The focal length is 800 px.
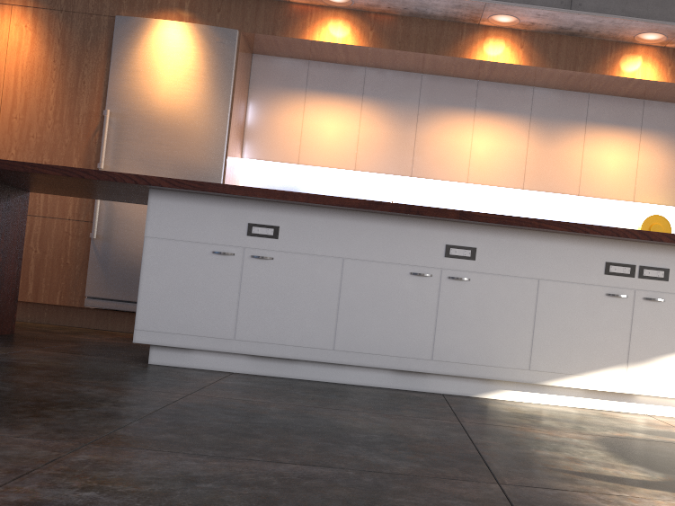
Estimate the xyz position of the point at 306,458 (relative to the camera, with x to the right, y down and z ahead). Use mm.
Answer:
(-85, 572, 2204)

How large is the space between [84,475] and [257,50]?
218 inches

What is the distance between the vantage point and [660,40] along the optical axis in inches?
241

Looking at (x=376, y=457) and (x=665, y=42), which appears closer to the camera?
(x=376, y=457)

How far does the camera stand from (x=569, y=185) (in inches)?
266

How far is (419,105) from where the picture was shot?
22.6ft

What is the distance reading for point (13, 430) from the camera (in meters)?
2.25

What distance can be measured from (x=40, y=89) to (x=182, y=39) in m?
1.17

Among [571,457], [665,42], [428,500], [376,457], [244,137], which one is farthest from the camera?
[244,137]

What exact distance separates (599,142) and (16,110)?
474cm

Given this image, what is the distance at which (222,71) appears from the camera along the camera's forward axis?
6390mm

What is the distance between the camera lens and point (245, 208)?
422 centimetres

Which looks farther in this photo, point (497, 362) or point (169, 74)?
point (169, 74)

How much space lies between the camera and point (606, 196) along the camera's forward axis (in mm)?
6746

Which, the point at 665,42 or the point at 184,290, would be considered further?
the point at 665,42

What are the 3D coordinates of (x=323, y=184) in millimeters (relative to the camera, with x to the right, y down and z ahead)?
(-122, -601, 7130)

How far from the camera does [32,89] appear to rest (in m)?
6.51

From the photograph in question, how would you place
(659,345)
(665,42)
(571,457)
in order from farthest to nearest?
(665,42), (659,345), (571,457)

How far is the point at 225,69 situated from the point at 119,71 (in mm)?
813

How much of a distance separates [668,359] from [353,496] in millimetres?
2805

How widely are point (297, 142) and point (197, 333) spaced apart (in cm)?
307

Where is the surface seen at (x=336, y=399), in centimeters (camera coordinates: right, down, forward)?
(0, 65, 353)

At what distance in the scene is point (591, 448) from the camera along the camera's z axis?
2.82m
